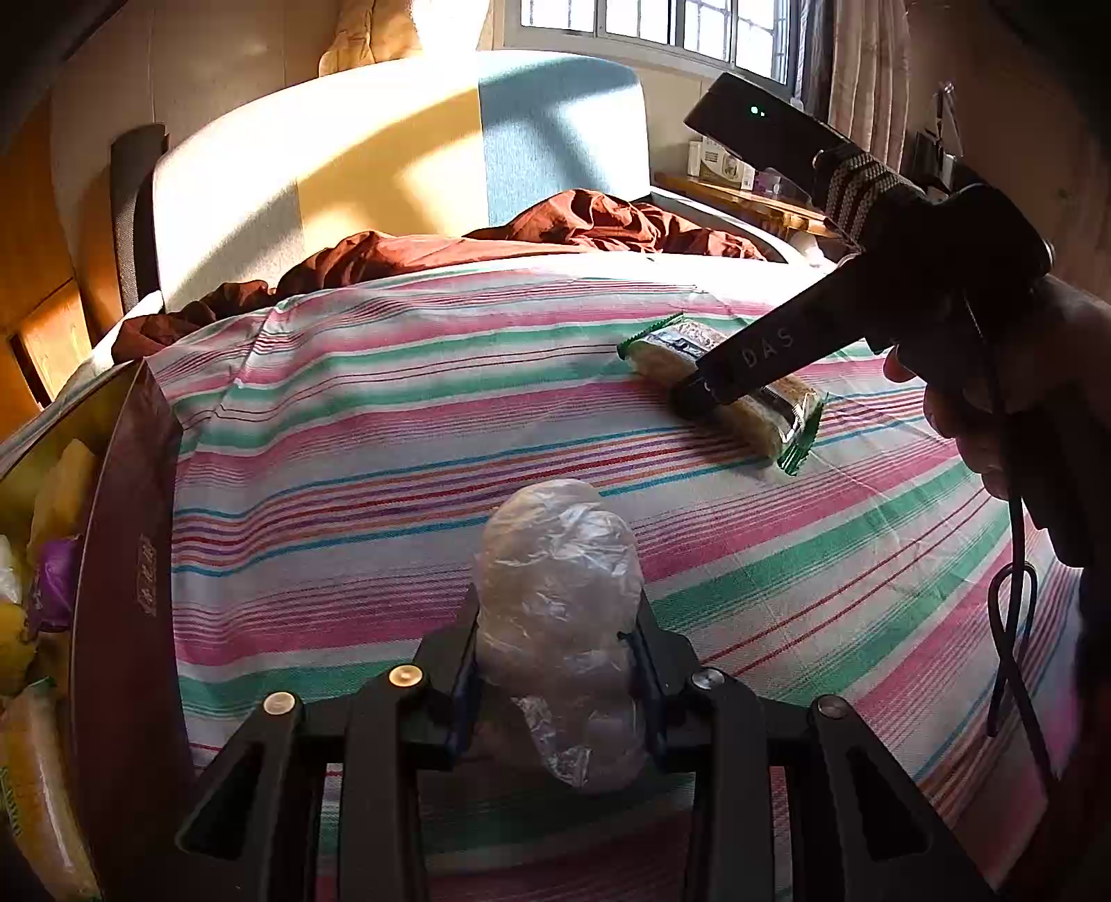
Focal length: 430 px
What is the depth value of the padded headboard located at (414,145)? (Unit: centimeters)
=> 59.9 cm.
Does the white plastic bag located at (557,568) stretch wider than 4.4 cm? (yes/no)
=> No.
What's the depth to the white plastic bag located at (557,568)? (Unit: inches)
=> 3.8 in.
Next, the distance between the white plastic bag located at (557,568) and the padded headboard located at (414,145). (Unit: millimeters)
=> 887 mm.
